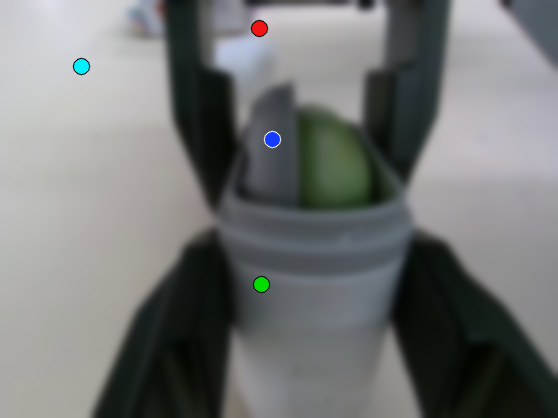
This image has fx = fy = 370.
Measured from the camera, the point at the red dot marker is 13 inches away.
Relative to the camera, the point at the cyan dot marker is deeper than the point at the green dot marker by 9 inches.
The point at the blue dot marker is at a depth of 3 inches.
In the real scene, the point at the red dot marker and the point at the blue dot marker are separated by 12 inches, point to point.
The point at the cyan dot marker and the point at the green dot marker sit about 12 inches from each other.
